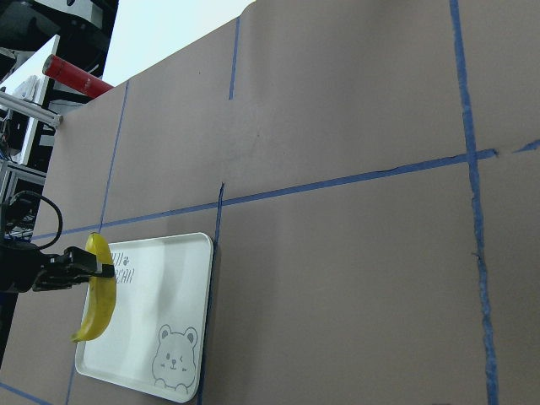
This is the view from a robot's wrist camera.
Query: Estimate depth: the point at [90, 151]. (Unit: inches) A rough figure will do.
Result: About 42 inches.
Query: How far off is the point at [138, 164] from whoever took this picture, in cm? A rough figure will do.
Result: About 89 centimetres.
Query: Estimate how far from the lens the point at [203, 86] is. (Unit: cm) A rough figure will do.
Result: About 81 centimetres.
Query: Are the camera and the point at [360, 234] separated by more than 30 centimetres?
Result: Yes.
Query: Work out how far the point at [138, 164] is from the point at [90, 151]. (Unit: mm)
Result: About 270 millimetres.
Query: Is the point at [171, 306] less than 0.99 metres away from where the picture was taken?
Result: Yes.
